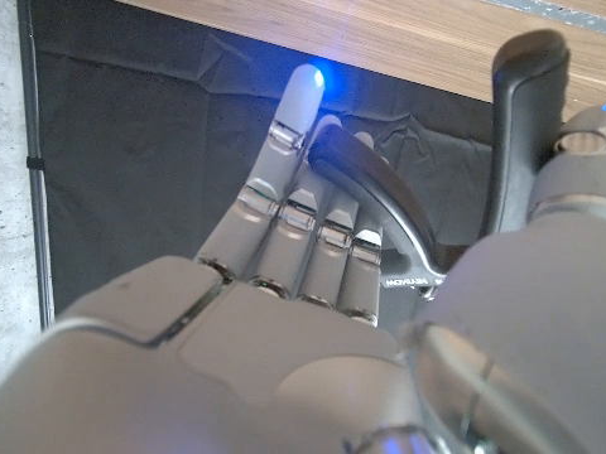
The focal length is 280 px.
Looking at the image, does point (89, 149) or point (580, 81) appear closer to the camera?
point (580, 81)

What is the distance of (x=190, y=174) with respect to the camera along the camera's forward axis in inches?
24.11

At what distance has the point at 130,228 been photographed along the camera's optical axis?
2.181ft

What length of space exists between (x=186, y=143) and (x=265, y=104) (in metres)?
0.18

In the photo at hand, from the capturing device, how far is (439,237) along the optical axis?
1.719 feet

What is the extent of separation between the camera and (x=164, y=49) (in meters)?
0.59

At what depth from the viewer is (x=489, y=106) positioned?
1.592ft

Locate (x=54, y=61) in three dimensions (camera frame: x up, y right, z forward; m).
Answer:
(0.312, -0.500, 0.645)

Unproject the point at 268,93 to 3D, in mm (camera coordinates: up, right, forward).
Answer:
(234, -62, 553)

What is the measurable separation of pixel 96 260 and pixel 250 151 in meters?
0.44

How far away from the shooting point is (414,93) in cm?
50.3

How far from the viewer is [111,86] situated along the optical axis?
0.62m

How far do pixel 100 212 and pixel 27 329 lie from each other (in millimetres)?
318

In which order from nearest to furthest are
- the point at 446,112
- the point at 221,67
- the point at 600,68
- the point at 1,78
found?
1. the point at 600,68
2. the point at 446,112
3. the point at 221,67
4. the point at 1,78

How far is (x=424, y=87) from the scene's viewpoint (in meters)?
0.50

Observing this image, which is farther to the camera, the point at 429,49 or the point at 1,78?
the point at 1,78

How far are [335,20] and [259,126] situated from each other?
0.23 m
